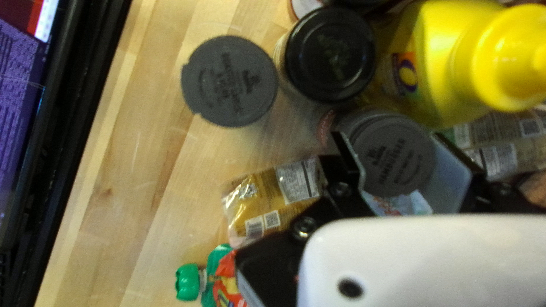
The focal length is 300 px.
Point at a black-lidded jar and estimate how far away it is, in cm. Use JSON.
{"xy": [325, 52], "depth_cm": 13.6}
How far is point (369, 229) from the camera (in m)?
0.089
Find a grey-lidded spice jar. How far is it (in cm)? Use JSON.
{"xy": [230, 86], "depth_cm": 13.3}
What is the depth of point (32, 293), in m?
0.278
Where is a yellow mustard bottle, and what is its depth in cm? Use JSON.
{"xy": [461, 47], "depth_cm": 12.1}
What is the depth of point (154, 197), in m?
0.261
